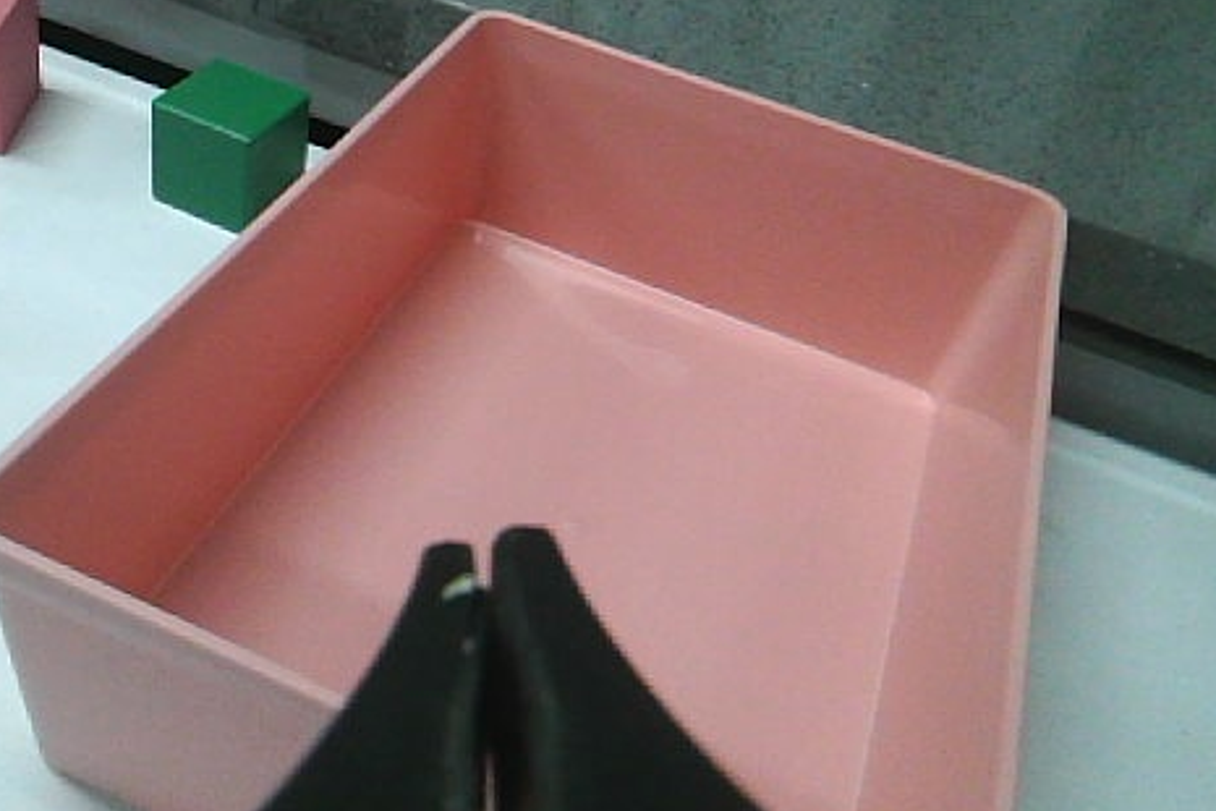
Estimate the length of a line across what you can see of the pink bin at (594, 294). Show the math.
Actual size ≈ 25.7 cm
Edge pixels: (77, 392), (1036, 516)
Size in pixels = √((1036 - 77)² + (516 - 392)²) = 967 px
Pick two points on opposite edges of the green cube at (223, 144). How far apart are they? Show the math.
Actual size ≈ 6.6 cm
Edge pixels: (197, 214), (251, 72)
Size in pixels = √((251 - 197)² + (214 - 72)²) = 152 px
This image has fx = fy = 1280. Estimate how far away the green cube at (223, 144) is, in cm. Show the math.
Distance = focal length · actual size / size in pixels = 1280 · 6.6 / 152 = 55.6 cm
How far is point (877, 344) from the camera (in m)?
0.54
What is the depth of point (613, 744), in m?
0.08
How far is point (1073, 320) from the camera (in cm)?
52.1
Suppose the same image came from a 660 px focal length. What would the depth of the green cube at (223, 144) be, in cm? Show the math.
Distance = focal length · actual size / size in pixels = 660 · 6.6 / 152 = 28.7 cm
